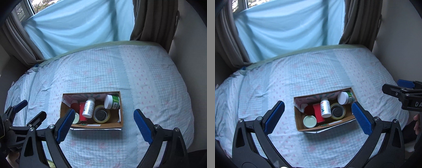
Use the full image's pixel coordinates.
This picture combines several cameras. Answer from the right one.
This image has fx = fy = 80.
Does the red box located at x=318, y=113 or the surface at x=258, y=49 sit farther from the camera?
It's the surface at x=258, y=49.
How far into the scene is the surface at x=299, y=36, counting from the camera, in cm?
Close to 82.9 cm.
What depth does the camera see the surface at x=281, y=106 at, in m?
It's about 0.104 m away.
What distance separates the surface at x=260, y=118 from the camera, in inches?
It's 2.5 in away.
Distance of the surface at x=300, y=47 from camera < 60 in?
Yes
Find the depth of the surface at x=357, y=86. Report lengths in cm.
Somewhere near 51.4 cm.
